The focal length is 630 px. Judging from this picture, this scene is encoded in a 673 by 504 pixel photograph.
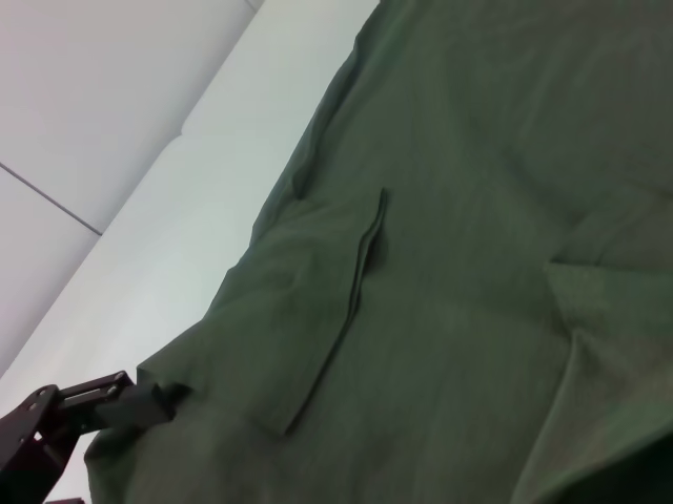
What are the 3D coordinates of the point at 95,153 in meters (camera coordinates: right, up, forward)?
(-0.312, 0.128, 0.810)

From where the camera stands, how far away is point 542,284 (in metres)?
0.310

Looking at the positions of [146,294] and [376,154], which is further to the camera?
[146,294]

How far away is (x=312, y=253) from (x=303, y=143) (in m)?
0.136

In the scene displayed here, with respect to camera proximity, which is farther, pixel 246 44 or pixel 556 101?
pixel 246 44

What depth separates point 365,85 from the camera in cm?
55.3

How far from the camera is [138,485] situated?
0.419m

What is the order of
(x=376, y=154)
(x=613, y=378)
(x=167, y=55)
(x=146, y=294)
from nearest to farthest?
(x=613, y=378) → (x=376, y=154) → (x=146, y=294) → (x=167, y=55)

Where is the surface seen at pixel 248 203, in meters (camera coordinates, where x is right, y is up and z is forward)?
(-0.085, 0.047, 0.578)

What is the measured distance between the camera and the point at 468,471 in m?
0.278

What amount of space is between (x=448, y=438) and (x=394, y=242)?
0.473 ft

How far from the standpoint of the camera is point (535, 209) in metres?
0.341

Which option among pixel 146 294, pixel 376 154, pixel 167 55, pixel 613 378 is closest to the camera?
pixel 613 378

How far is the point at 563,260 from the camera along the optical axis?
31.0 cm

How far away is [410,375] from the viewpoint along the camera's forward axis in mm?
332

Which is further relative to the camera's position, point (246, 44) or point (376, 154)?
point (246, 44)

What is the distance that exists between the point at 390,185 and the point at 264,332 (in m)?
0.133

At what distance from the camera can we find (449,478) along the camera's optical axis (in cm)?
28.2

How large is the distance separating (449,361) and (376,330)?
59mm

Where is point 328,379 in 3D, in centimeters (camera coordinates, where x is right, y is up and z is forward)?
(-0.8, -7.2, 37.0)

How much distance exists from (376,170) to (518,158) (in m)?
0.120

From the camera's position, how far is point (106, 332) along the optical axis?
610 mm

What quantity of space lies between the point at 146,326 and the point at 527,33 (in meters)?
0.389
